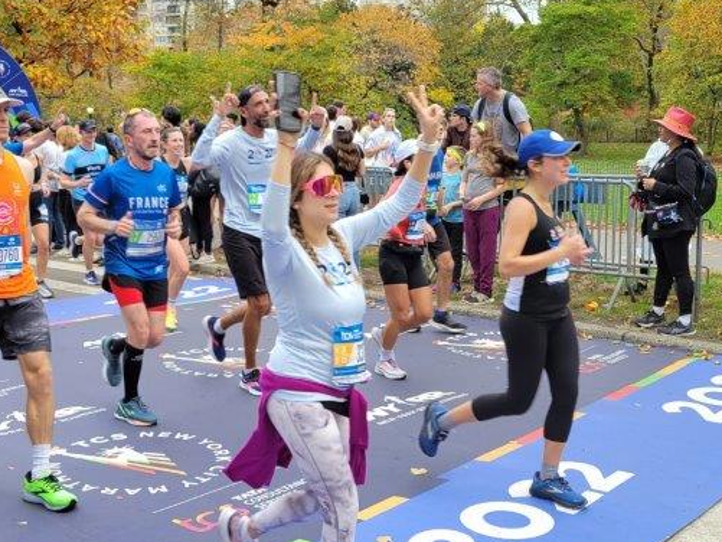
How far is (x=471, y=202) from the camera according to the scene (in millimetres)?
10188

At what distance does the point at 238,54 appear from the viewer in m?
24.5

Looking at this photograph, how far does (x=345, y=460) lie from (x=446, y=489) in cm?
196

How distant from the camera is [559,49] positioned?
39021 millimetres

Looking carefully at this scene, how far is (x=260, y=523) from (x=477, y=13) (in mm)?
45121

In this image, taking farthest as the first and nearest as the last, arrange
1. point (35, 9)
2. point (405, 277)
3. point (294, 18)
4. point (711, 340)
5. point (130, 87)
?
point (130, 87) → point (294, 18) → point (35, 9) → point (711, 340) → point (405, 277)

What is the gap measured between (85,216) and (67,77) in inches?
579

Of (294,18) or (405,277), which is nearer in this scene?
(405,277)

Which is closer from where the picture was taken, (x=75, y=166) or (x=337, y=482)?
(x=337, y=482)

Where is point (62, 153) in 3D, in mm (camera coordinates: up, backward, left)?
(1940, -14830, 4930)

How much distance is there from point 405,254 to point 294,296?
3.86 metres

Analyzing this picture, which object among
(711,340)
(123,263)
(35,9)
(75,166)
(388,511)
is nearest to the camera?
(388,511)

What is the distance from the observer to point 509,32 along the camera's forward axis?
4489 centimetres

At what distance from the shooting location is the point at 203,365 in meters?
7.98

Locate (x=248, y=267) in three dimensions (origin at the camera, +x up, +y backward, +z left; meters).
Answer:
(0.03, -6.78, 0.85)

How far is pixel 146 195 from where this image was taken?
6.00m

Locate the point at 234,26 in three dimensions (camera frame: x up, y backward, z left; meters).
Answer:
(9.33, -34.49, 4.85)

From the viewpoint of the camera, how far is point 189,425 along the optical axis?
6264 mm

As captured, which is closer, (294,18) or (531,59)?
(294,18)

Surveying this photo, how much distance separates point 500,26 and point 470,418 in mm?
42271

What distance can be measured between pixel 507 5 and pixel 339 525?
4682 cm

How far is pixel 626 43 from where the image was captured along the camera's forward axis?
39.4 metres

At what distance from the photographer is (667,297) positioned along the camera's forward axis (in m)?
9.39
